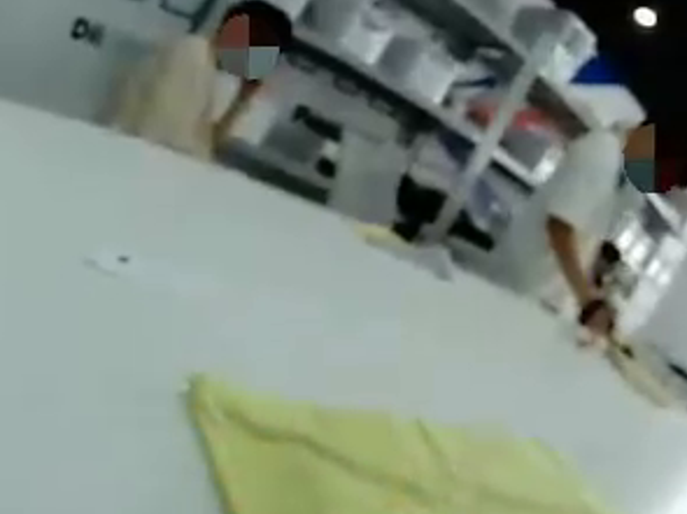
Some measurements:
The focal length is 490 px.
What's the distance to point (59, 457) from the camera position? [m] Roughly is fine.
Roughly 0.18 meters.
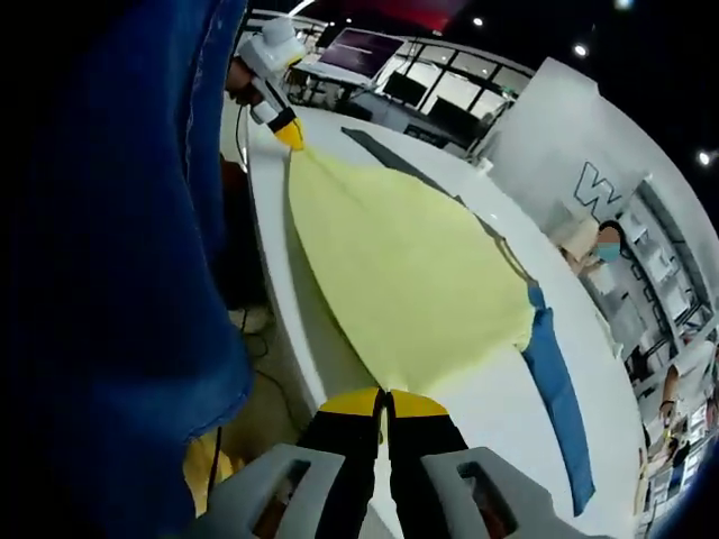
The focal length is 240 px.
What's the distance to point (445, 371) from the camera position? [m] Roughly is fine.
Roughly 0.20 meters.
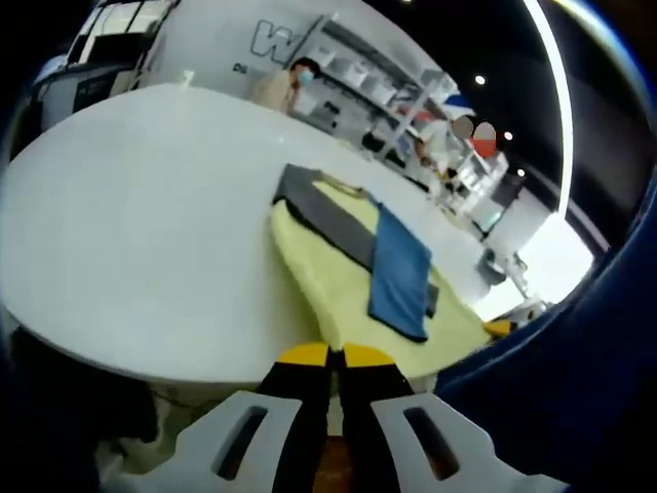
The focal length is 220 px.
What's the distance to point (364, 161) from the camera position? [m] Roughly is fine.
Roughly 0.84 meters.
